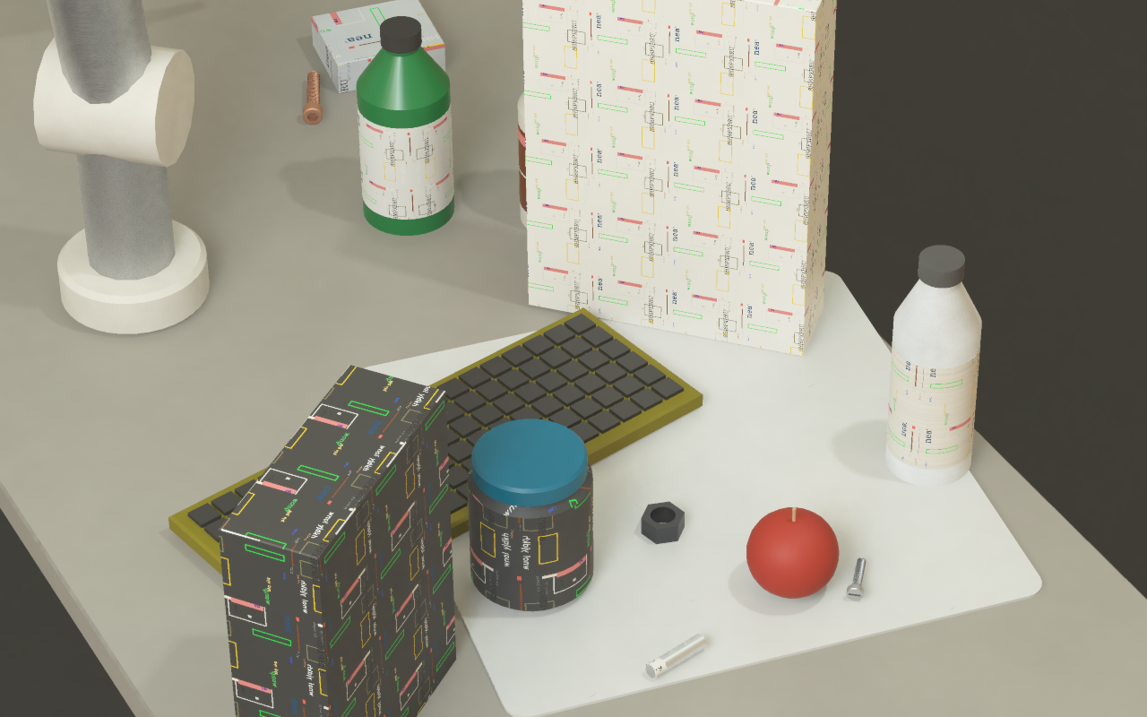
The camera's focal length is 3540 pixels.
How far is the spot at x=58, y=257 from me, looking through this camera?
=> The depth is 2.56 m.
distance the spot at x=987, y=357 and the battery at x=676, y=656
=> It comes to 1.71 m.
Work out how far the jar at x=530, y=515 is from the camera's viewpoint.
=> About 2.24 m.
How far away does the bolt at x=856, y=586 sit from the point where this was shot?
=> Estimated at 2.30 m.
What distance separates the jar at x=530, y=515 from the bolt at x=856, y=586?
=> That's roughly 0.22 m.
